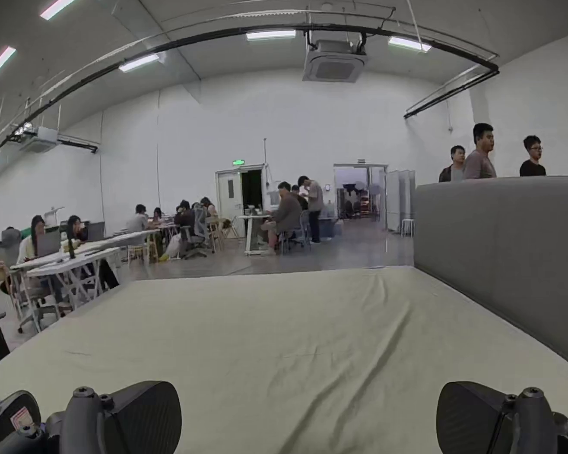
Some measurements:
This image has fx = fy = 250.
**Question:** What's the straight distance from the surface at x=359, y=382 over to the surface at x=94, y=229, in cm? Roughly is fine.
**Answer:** 325 cm

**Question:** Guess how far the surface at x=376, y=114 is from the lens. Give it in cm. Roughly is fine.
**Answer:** 701 cm

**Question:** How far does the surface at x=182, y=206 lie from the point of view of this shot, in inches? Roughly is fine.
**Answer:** 193 in

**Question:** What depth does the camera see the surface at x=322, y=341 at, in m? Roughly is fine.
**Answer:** 0.67 m

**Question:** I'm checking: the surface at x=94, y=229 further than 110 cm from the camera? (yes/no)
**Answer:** Yes

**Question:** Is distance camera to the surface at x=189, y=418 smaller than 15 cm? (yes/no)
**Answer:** No

